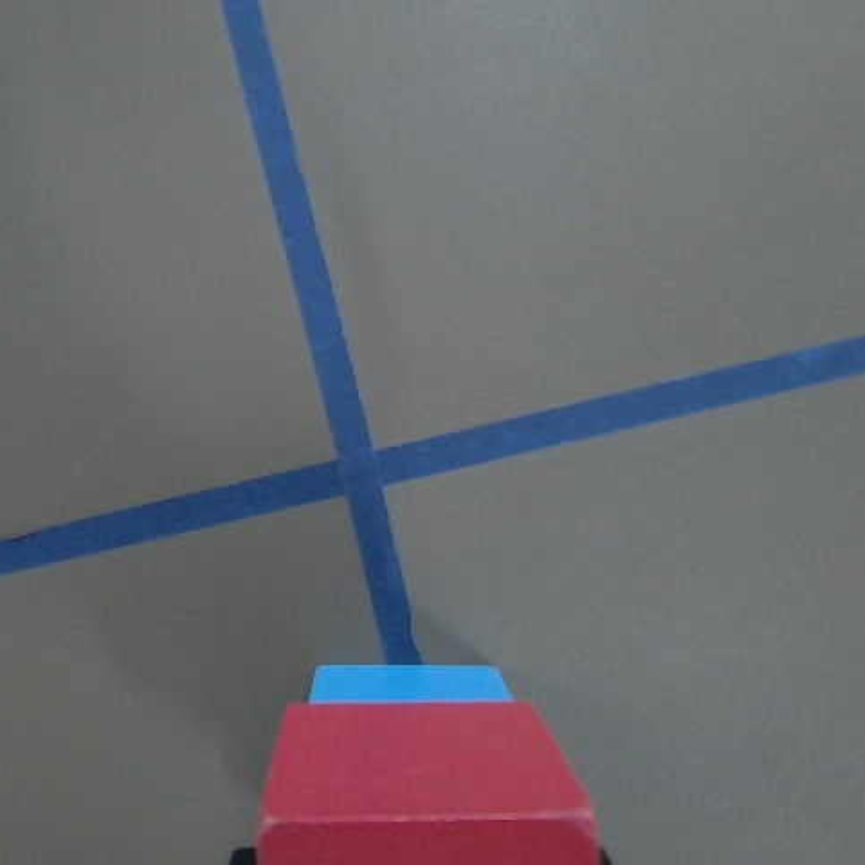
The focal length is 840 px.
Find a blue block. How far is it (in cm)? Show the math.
Position in the image: (408, 683)
Endpoints: (312, 684), (505, 684)
Apparent size = 505 - 312 = 193 px
Actual size: about 4.9 cm
Depth = focal length * actual size / apparent size = 840 * 4.9 / 193 = 21.3 cm
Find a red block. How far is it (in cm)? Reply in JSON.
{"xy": [422, 779], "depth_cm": 14.3}
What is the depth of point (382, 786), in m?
0.14
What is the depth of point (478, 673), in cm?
22.0
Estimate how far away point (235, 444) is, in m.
0.23
